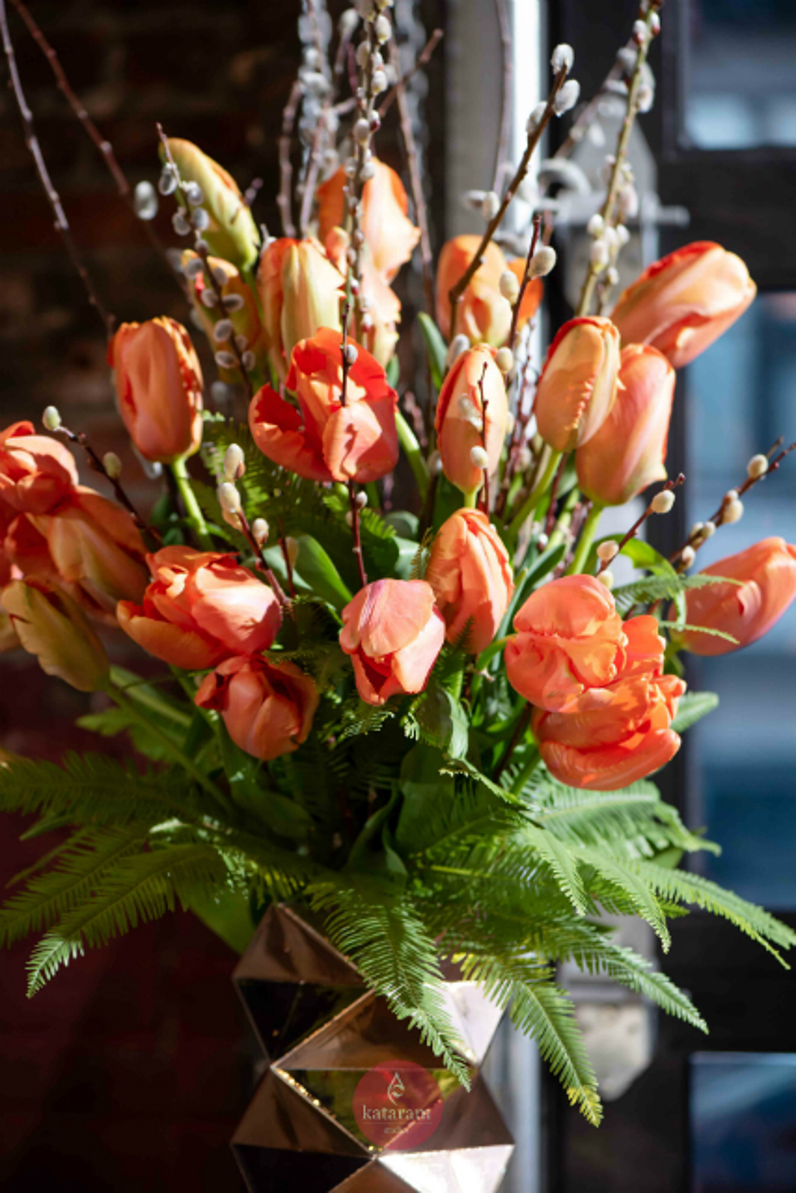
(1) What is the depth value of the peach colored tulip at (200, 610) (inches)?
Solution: 21.8
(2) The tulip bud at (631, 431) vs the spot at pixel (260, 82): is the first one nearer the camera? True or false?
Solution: True.
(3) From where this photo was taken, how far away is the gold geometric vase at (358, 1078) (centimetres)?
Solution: 61.2
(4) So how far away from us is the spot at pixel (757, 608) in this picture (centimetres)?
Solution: 63.7
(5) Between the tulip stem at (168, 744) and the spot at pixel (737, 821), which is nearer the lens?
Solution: tulip stem at (168, 744)
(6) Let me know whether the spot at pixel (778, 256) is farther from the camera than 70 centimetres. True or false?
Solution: True.
